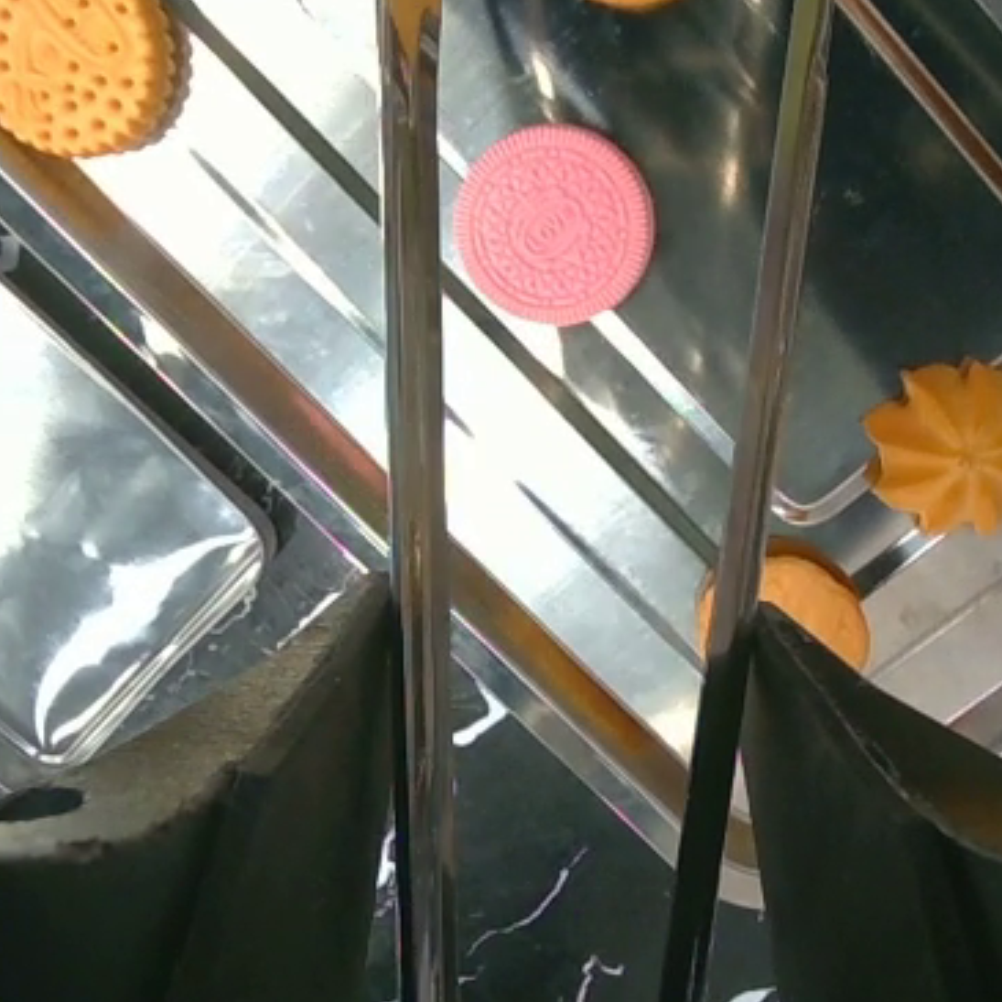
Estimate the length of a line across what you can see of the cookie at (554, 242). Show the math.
Real size ≈ 4.4 cm
Edge pixels: (554, 124), (554, 325)
Apparent size = 325 - 124 = 201 px
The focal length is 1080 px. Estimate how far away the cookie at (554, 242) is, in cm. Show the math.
Distance = focal length · real size / apparent size = 1080 · 4.4 / 201 = 23.6 cm
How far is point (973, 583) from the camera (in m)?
0.267
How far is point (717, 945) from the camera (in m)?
0.311
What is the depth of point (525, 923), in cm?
31.6
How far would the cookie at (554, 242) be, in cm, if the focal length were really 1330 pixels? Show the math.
Distance = focal length · real size / apparent size = 1330 · 4.4 / 201 = 29.1 cm
